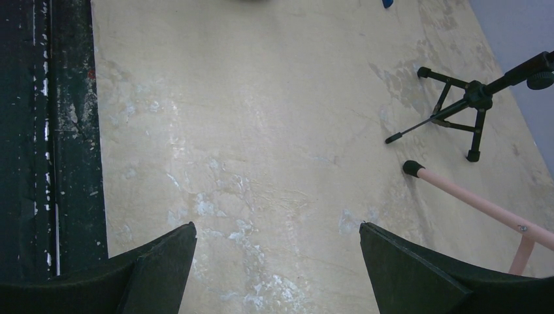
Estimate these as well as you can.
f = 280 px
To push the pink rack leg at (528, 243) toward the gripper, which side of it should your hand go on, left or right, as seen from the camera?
right
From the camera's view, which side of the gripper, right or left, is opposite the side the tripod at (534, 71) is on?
left
